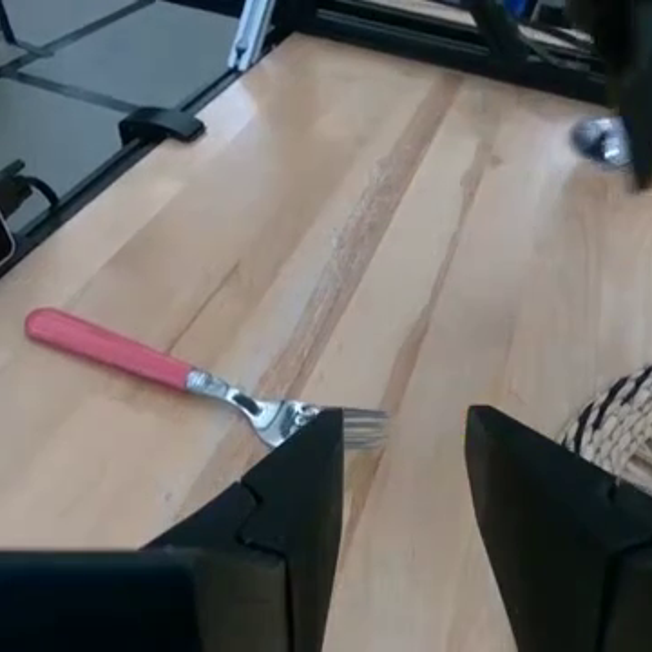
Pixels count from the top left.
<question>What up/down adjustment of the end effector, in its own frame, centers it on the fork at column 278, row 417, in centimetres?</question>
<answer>down 7.7 cm</answer>
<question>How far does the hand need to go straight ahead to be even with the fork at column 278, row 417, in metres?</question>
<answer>0.146 m</answer>
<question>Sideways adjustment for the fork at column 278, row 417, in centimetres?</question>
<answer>left 4.3 cm</answer>
